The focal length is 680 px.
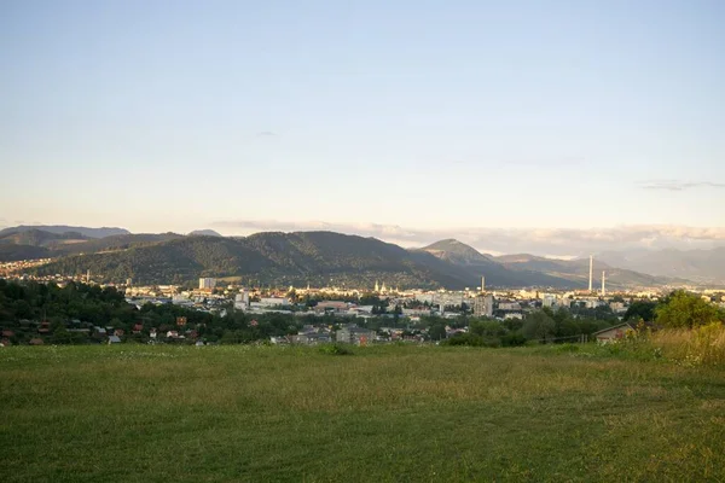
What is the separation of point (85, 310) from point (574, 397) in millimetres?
31116

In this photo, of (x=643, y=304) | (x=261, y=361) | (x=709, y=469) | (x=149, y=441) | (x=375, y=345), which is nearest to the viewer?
(x=709, y=469)

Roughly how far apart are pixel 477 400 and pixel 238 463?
5.59m

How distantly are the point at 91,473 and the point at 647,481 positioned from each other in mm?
6209

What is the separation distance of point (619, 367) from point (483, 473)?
35.7ft

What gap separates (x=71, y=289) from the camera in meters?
43.2

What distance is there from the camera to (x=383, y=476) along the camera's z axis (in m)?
7.69

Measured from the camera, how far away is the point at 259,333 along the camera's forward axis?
39469 millimetres

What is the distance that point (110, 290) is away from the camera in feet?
154

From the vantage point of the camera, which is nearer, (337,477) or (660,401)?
(337,477)

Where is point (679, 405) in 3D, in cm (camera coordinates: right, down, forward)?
(541, 279, 1154)

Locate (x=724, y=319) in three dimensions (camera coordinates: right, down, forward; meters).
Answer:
(14.95, 3.22, 27.94)

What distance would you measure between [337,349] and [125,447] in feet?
45.8

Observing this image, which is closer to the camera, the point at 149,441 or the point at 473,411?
the point at 149,441

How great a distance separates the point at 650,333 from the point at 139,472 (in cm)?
1949

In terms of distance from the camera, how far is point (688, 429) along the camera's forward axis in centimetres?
928

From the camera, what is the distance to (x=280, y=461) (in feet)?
27.5

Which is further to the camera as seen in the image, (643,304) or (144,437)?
(643,304)

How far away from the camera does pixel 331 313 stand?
79562 millimetres

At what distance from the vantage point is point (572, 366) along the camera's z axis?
59.4 feet

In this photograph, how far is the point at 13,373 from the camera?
1527 centimetres

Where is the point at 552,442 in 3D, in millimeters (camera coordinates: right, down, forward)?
(2534, 2679, 9008)

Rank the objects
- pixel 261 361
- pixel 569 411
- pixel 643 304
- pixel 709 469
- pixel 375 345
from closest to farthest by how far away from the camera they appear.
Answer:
pixel 709 469 → pixel 569 411 → pixel 261 361 → pixel 375 345 → pixel 643 304
